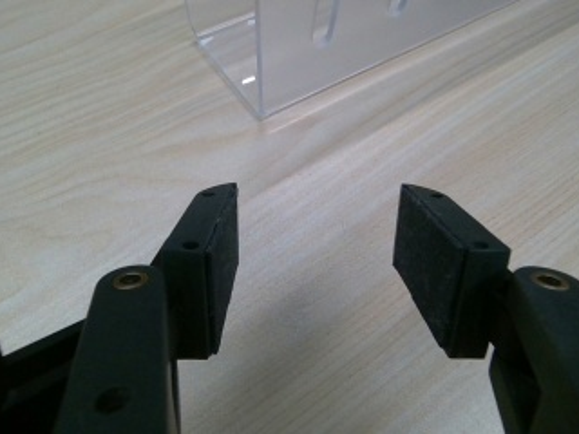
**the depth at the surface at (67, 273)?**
0.137 m

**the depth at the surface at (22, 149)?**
0.163 m

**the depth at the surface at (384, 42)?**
0.184 m

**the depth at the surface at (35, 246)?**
0.141 m

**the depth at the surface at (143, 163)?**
0.161 m

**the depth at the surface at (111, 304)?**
0.065 m

